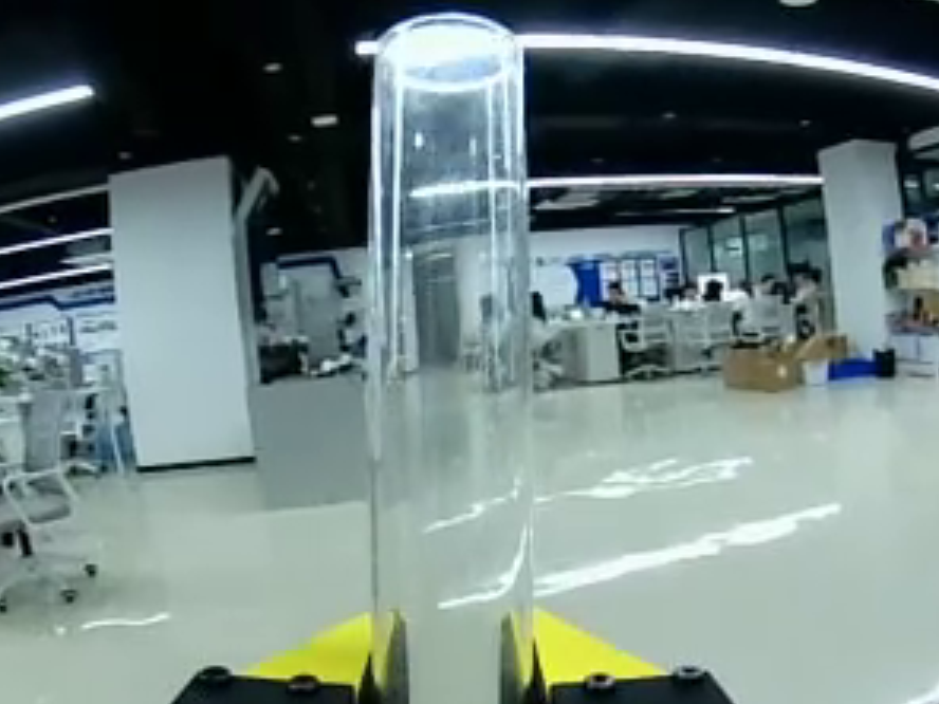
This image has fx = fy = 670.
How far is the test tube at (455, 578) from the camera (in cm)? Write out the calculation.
Physical size ≈ 2.0 cm
Opposite edges: (375, 578), (528, 578)
Size in pixels = 528 - 375 = 153 px
Distance from the camera = focal length × physical size / size in pixels = 670 × 2.0 / 153 = 8.8 cm
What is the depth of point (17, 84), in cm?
304.0
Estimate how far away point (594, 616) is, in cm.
214.8
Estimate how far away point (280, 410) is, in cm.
363.8
